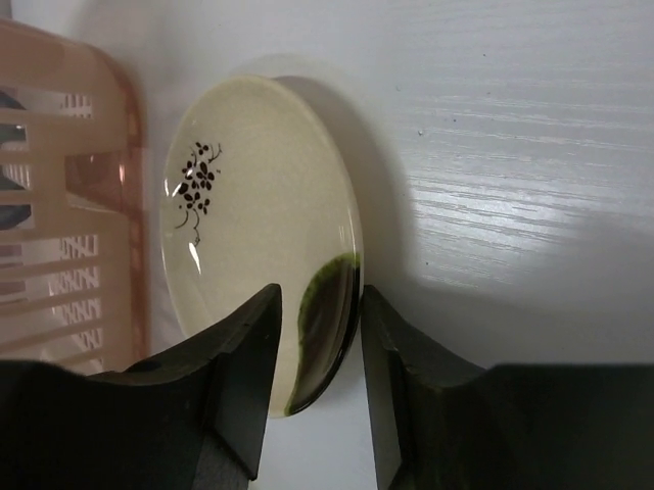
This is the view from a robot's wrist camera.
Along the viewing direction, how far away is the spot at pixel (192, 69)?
approx. 21.8 centimetres
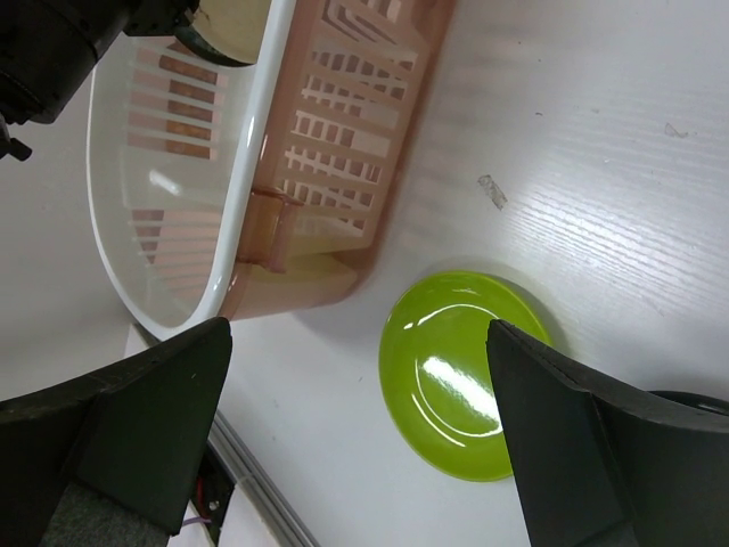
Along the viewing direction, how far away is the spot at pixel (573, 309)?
approx. 28.6 centimetres
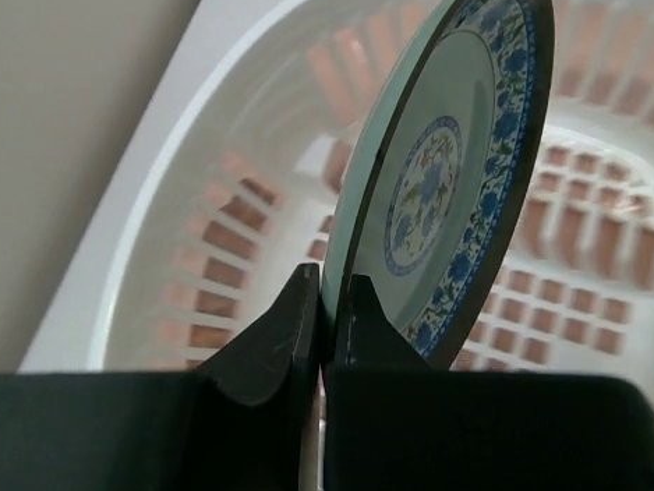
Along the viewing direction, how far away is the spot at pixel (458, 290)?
approx. 22.1 centimetres
